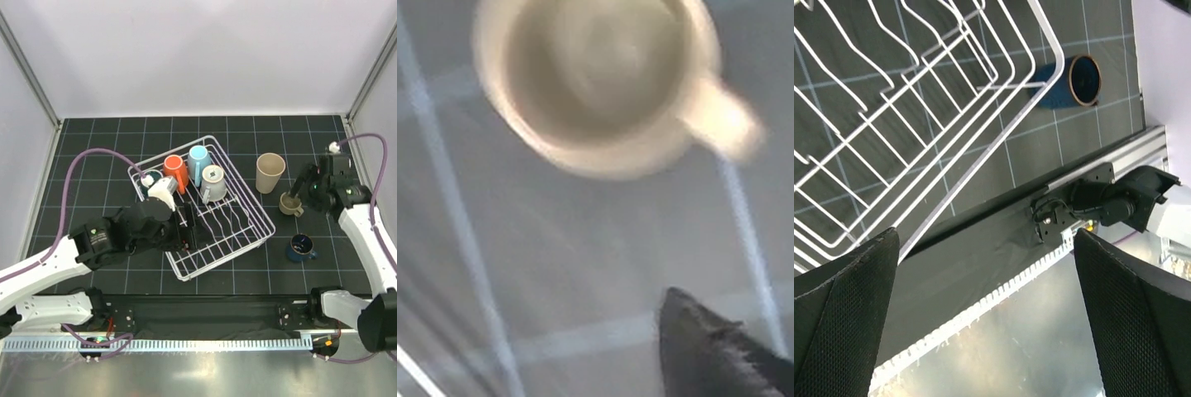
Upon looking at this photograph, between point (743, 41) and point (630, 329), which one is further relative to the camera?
point (630, 329)

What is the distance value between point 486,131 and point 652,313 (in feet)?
0.31

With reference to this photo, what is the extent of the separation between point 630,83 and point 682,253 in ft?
0.21

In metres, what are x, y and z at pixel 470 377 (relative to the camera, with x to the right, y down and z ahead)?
(-0.052, 0.075, 0.323)

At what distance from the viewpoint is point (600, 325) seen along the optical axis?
0.31m

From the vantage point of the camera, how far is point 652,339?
0.30 metres

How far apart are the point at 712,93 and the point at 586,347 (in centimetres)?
12.3

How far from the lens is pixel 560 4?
0.867 ft

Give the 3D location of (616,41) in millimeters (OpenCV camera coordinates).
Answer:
(7, -54, 275)

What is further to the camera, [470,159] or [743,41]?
[470,159]

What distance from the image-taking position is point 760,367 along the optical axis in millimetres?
106

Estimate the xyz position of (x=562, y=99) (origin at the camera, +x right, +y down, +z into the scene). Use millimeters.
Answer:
(-12, -34, 270)

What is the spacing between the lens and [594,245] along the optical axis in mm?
300

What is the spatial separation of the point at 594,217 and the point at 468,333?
0.07m

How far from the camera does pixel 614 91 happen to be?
28.1 cm

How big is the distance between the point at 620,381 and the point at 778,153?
0.11 metres

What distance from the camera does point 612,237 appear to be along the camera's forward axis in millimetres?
297

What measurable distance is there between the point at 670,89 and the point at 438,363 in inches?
5.85

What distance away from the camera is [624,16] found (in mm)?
271

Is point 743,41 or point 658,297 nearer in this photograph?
point 743,41

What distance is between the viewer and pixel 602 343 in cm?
30.7
